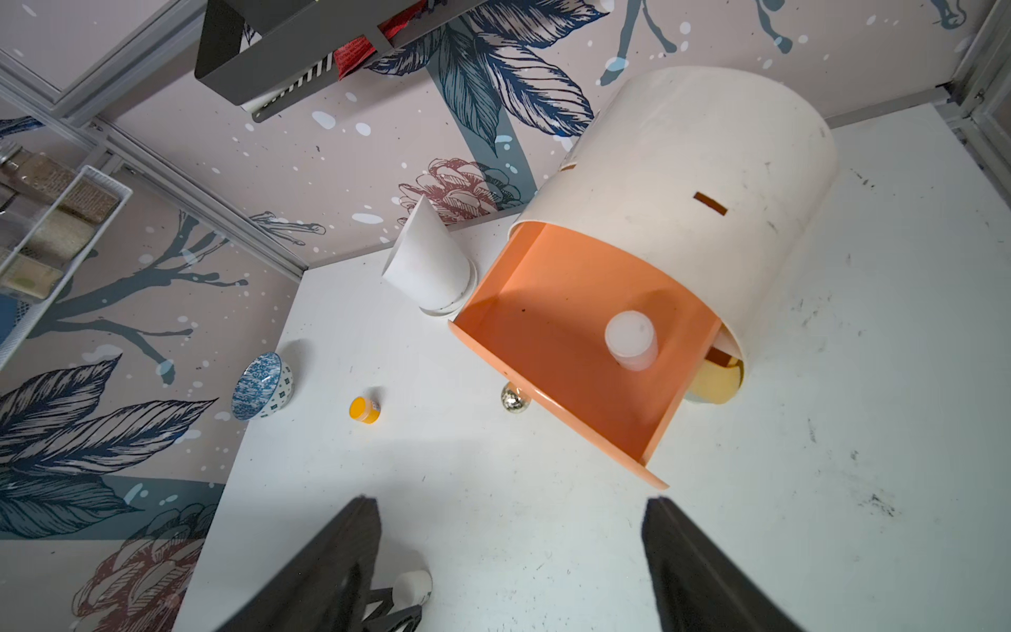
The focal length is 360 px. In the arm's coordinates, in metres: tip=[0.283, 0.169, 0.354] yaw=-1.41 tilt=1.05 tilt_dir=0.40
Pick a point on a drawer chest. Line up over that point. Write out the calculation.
Drawer chest: at (712, 164)
Where the gripper would land: (636, 535)
Error right in the image: about 0.106 m
Error up in the image: about 0.198 m
Image right, in the arm's axes = (cos(yaw), sin(yaw)) = (cos(-1.41), sin(-1.41)) = (0.160, -0.987)
Image up, in the arm's axes = (-sin(yaw), cos(yaw)) = (0.987, 0.160)
Move = error right * image right + error up * image up = 0.106 * (0.160, -0.987) + 0.198 * (0.987, 0.160) = (0.212, -0.073) m
New position = tip + move = (0.283, 0.169) + (0.212, -0.073) = (0.495, 0.096) m
Length of the move = sqrt(0.212^2 + (-0.073)^2) = 0.224 m
Already lined up (within 0.02 m)? 0.224 >= 0.02, so no
